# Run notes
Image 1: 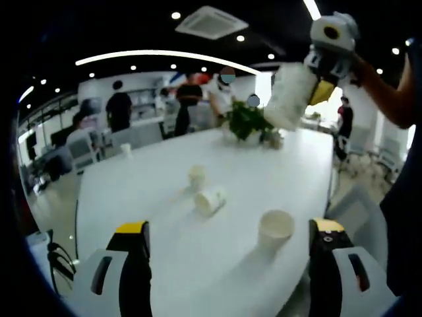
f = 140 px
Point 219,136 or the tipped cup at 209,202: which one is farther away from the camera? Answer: The farther one is point 219,136.
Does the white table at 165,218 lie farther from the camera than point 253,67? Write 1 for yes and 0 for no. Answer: 0
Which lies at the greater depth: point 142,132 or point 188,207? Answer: It would be point 142,132.
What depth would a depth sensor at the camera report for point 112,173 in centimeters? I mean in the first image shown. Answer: Around 72.5cm.
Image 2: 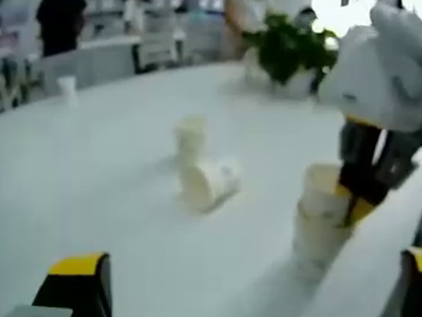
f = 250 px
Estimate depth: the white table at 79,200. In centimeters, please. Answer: 52.8cm.
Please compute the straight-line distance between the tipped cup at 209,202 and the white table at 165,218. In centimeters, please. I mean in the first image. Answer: Approximately 17.7cm.
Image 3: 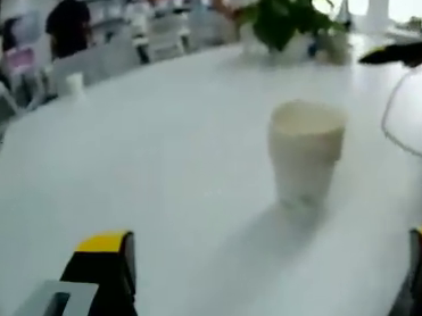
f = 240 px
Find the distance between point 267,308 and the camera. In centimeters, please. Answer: Estimated at 18.9cm.
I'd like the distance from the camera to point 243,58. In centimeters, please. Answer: The camera is 103.9cm from point 243,58.
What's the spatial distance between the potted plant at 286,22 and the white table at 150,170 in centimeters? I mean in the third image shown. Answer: Around 71.4cm.
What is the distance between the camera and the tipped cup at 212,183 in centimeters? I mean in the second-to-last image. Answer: Roughly 46.9cm from the viewpoint.
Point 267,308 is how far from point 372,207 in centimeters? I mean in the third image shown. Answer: It comes to 17.8cm.
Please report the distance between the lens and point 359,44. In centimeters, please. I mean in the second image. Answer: Around 14.2cm.
